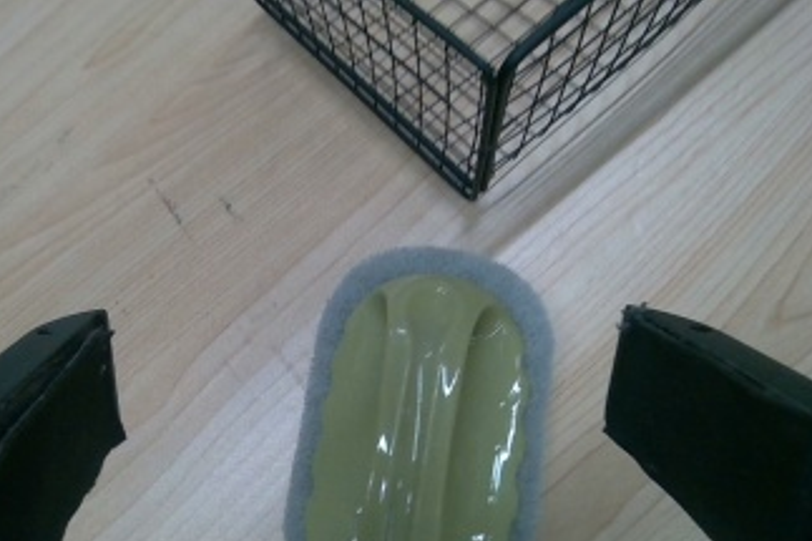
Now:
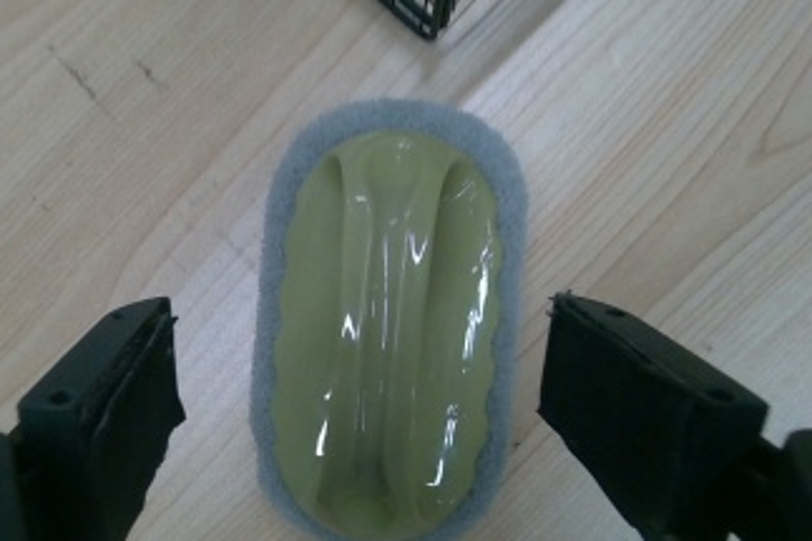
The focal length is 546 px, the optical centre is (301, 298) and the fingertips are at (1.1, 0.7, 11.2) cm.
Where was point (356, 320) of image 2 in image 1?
[390, 440]
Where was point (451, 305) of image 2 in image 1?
[478, 435]
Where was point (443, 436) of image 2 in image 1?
out of view
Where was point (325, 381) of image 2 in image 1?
[357, 495]
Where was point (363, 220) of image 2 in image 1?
[402, 350]
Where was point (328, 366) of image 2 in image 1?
[361, 481]
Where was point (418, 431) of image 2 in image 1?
out of view
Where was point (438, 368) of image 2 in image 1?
[465, 494]
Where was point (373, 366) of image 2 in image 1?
[402, 485]
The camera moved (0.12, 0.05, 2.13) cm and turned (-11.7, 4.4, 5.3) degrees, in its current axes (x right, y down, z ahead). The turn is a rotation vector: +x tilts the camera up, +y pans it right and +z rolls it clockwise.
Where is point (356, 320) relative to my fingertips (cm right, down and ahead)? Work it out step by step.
In image 1: (390, 440)
Lens distortion: small
With the camera's turn undone = (390, 440) rotated by (11.7, -4.4, -5.3) degrees = (352, 318)
Parallax in x = 352 − 356 = -4 px, too small to triangulate
Estimated depth ≈ 13.6 cm
Right of the camera = (x − centre x) × depth / focal length = (356 − 301) × 13.6 / 546 = 1.4 cm
Down from the camera = (y − centre y) × depth / focal length = (320 − 298) × 13.6 / 546 = 0.5 cm
Offset = (right, down, depth) − fingertips = (1.4, 0.5, 13.6) − (1.1, 0.7, 11.2) = (0.3, -0.2, 2.4) cm
Between the fingers? no
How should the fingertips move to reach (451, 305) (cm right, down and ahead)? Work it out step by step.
In image 1: (478, 435)
Lens distortion: small
With the camera's turn undone = (478, 435) rotated by (11.7, -4.4, -5.3) degrees = (435, 305)
Parallax in x = 435 − 451 = -16 px
Pixels from centre = 435 − 301 = 134 px
Depth = (focal length × move right − pixels from centre × move ahead) / parallax = (546 × 0.12 − 134 × 2.13) / (-16) = (65.52 − 285.42) / (-16) = -219.9 / (-16) = 13.7 cm
Right of the camera = (x − centre x) × depth / focal length = (451 − 301) × 13.7 / 546 = 3.8 cm
Down from the camera = (y − centre y) × depth / focal length = (305 − 298) × 13.7 / 546 = 0.2 cm
Offset = (right, down, depth) − fingertips = (3.8, 0.2, 13.7) − (1.1, 0.7, 11.2) = (2.7, -0.5, 2.5) cm
Between the fingers? no
